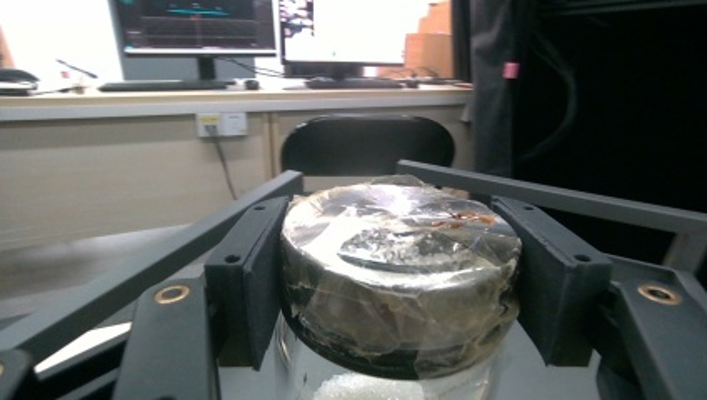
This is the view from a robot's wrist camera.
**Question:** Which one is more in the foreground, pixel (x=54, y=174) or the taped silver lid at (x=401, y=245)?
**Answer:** taped silver lid at (x=401, y=245)

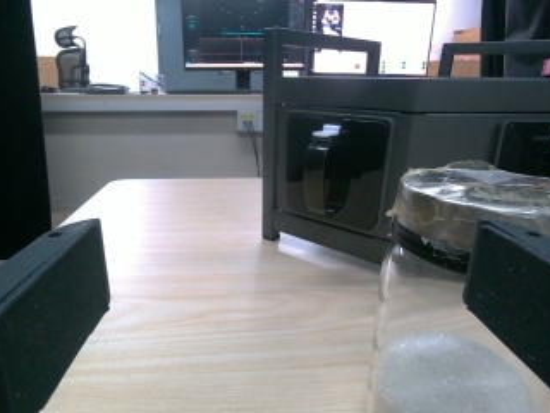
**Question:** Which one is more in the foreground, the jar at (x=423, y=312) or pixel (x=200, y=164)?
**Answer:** jar at (x=423, y=312)

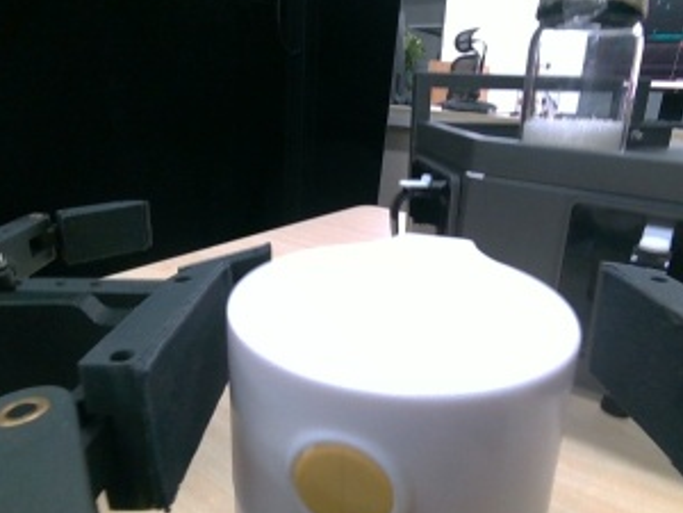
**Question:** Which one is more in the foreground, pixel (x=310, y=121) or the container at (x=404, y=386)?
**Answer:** container at (x=404, y=386)

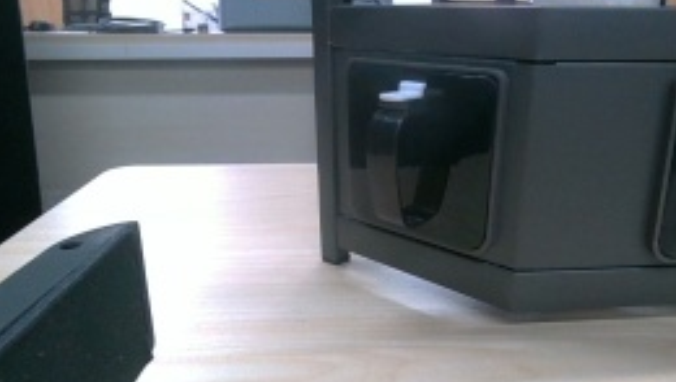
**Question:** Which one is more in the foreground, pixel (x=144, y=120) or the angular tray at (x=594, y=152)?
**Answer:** angular tray at (x=594, y=152)

